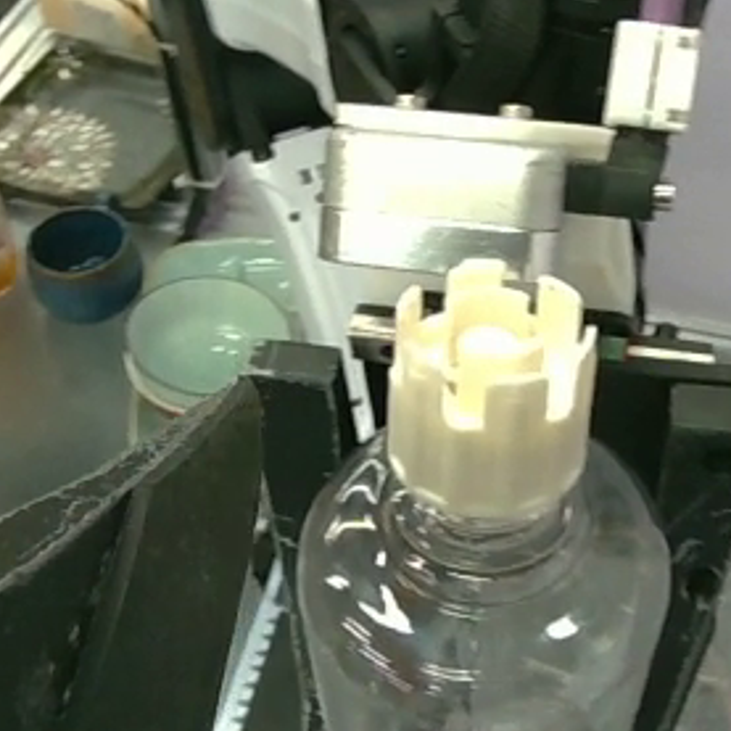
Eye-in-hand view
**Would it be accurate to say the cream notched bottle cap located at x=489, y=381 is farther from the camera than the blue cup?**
No

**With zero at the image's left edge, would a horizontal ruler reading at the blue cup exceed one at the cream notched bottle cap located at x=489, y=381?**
No

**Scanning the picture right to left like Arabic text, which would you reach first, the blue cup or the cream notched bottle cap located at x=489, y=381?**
The cream notched bottle cap

